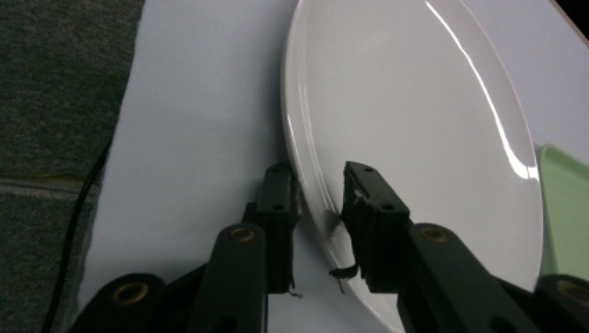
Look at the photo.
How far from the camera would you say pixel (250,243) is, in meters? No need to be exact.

0.06 meters

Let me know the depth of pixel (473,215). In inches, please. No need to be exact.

7 inches

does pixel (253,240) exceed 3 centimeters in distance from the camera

yes

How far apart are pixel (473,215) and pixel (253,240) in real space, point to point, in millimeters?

160 millimeters

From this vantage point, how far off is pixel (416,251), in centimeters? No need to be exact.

6 centimeters

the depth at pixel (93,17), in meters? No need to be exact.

0.62 meters

